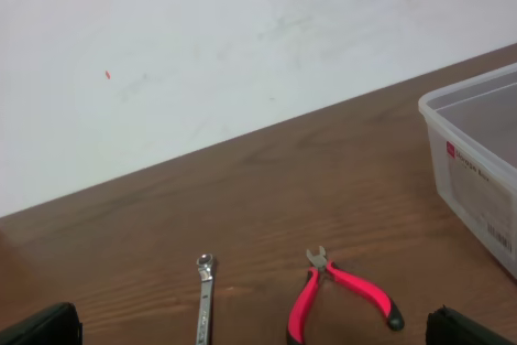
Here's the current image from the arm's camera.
For the pliers @ <358, 286> and the container @ <514, 120>, which is farther from the gripper's fingertips?
the container

In this gripper-camera view, which is closer to the fingertips: the white label @ <480, 193> or the slim chrome wrench @ <206, 260>?
the white label

